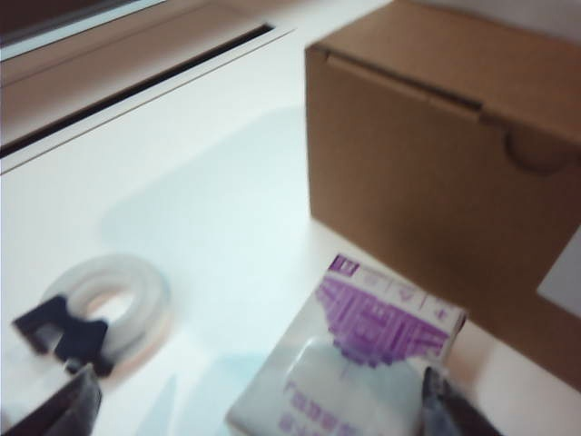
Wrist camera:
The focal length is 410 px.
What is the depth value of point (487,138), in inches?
About 4.9 in.
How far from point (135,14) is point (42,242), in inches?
About 11.7 in.
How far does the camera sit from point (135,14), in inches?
About 16.3 in.
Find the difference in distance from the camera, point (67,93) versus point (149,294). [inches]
About 5.4 in.
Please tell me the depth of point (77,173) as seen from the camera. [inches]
About 9.8 in.
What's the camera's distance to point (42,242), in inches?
About 8.4 in.
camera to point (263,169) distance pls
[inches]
About 9.7 in.
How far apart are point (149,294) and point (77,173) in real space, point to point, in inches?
About 4.5 in.
